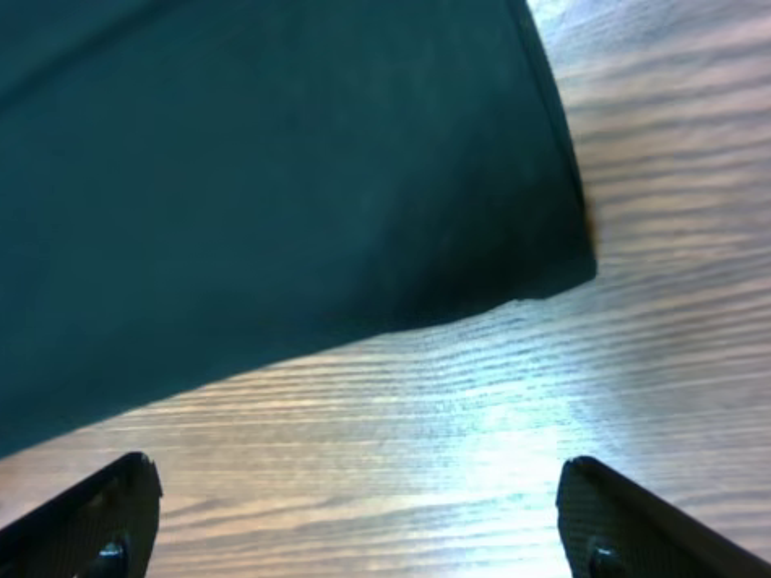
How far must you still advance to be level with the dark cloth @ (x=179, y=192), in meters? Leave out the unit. 0.139
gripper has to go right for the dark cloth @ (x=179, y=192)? no
